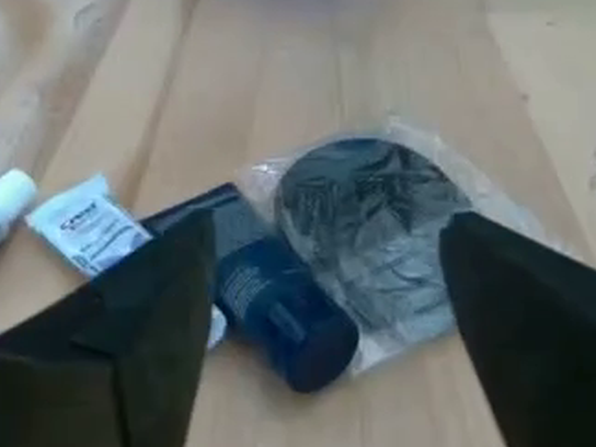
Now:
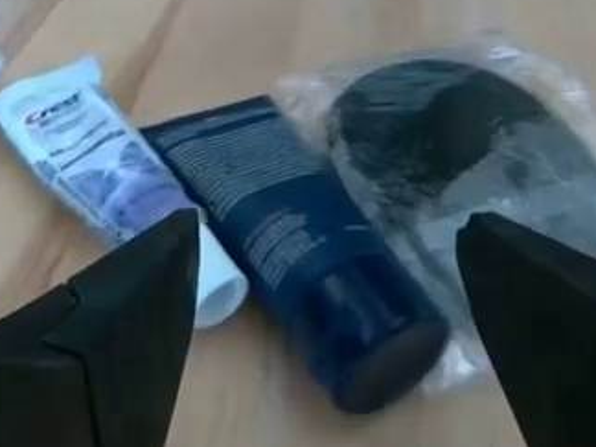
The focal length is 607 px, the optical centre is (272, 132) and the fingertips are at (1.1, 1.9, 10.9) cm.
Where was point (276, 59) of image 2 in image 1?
[235, 154]
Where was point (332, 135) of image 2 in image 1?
[278, 206]
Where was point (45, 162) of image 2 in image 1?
[78, 256]
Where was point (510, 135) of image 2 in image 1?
[404, 190]
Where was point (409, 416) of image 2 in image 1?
[343, 392]
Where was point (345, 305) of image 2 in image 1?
[287, 321]
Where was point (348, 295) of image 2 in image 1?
[288, 314]
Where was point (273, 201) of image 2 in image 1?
[239, 259]
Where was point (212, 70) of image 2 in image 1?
[188, 170]
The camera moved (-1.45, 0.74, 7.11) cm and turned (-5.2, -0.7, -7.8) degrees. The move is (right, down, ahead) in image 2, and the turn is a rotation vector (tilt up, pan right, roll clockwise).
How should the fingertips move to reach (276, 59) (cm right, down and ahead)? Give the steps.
In image 1: (235, 154)
Lens distortion: small
With the camera's turn undone = (235, 154) rotated by (5.2, 0.7, 7.8) degrees = (243, 94)
Shift in y = 94 - 59 = 35 px
Pixels from centre = 94 - 132 = -38 px
Depth = (focal length * move down - pixels from centre * move ahead) / shift = (607 * 0.74 - (-38) * 7.11) / 35 = (449.18 - (-270.18)) / 35 = 719.36 / 35 = 20.6 cm
Right of the camera = (x - centre x) * depth / focal length = (276 - 272) * 20.6 / 607 = 0.1 cm
Down from the camera = (y - centre y) * depth / focal length = (59 - 132) * 20.6 / 607 = -2.5 cm
Offset = (right, down, depth) - fingertips = (0.1, -2.5, 20.6) - (1.1, 1.9, 10.9) = (-1.0, -4.4, 9.7) cm
Between the fingers? no
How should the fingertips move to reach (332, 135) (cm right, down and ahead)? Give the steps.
In image 1: (278, 206)
Lens distortion: small
With the camera's turn undone = (278, 206) rotated by (5.2, 0.7, 7.8) degrees = (279, 151)
Shift in x = 279 - 332 = -53 px
Pixels from centre = 279 - 272 = 7 px
Depth = (focal length * move right - pixels from centre * move ahead) / shift = (607 * (-1.45) - 7 * 7.11) / (-53) = (-880.15 - 49.77) / (-53) = -929.92 / (-53) = 17.5 cm
Right of the camera = (x - centre x) * depth / focal length = (332 - 272) * 17.5 / 607 = 1.7 cm
Down from the camera = (y - centre y) * depth / focal length = (135 - 132) * 17.5 / 607 = 0.1 cm
Offset = (right, down, depth) - fingertips = (1.7, 0.1, 17.5) - (1.1, 1.9, 10.9) = (0.6, -1.8, 6.6) cm
Between the fingers? no
